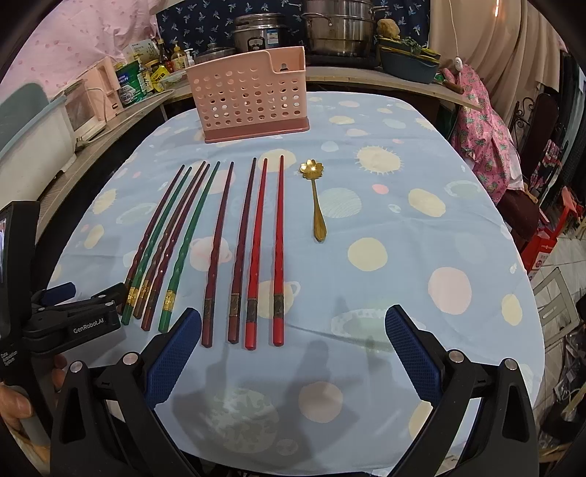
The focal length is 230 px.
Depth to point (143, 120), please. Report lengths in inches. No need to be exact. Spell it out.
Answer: twenty inches
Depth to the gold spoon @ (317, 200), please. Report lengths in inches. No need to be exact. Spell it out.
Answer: nine inches
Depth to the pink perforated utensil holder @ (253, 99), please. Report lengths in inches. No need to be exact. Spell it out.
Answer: twelve inches
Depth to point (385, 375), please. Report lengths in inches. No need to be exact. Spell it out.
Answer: five inches
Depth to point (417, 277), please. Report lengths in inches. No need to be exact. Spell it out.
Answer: seven inches
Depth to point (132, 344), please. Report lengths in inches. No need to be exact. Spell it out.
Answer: six inches
